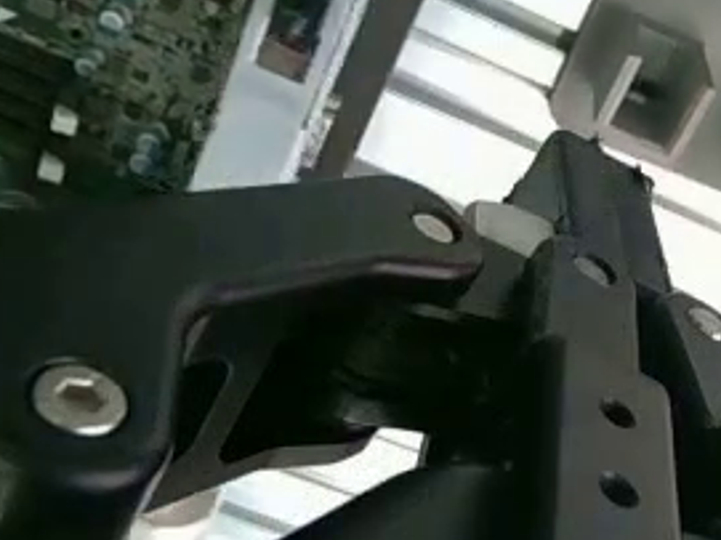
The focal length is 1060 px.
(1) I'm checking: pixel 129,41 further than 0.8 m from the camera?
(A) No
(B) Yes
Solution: A
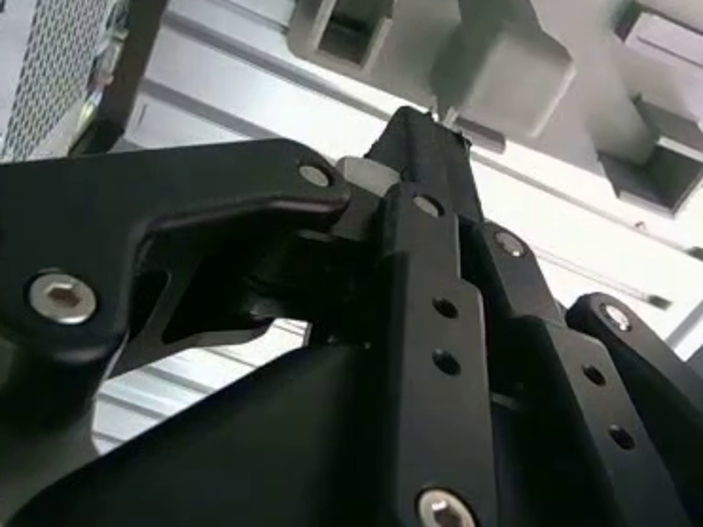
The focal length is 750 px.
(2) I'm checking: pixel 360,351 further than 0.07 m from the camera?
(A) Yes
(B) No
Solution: A
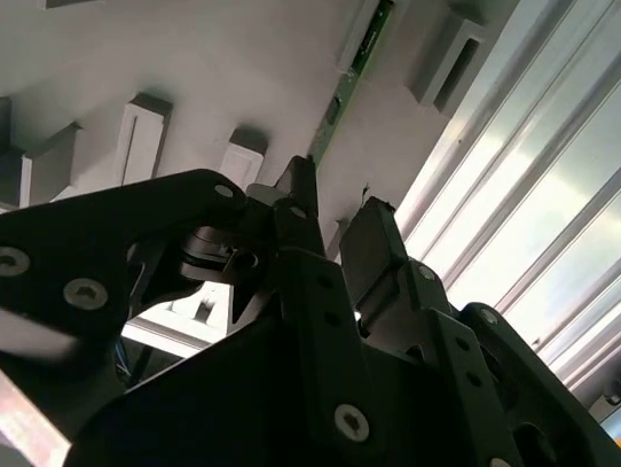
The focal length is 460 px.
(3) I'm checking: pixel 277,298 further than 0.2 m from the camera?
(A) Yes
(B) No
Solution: B
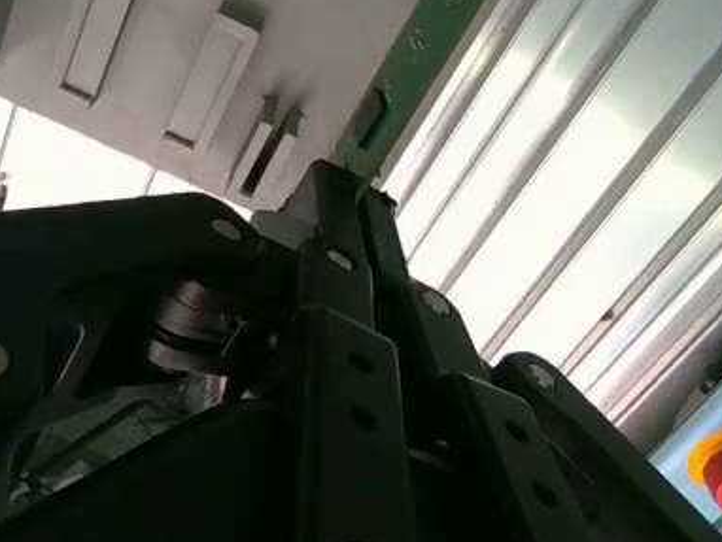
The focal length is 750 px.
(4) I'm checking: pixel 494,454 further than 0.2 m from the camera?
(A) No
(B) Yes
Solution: A
